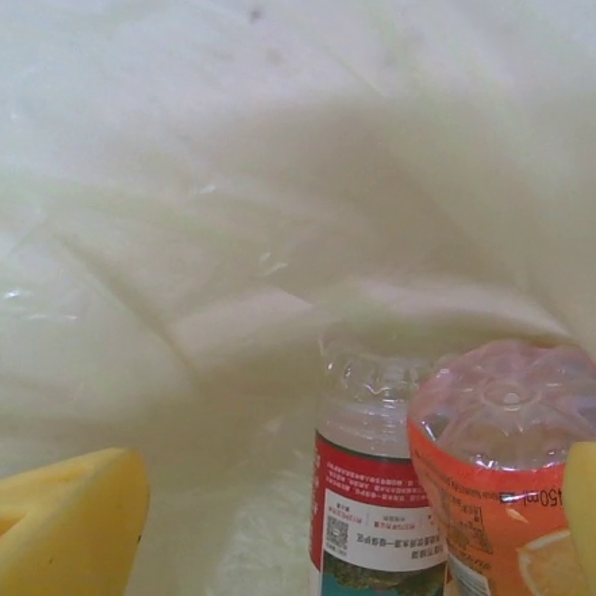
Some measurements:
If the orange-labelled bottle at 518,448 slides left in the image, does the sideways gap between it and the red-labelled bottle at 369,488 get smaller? yes
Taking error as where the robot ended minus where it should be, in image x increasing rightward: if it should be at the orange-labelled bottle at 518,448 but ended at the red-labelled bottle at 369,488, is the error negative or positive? negative
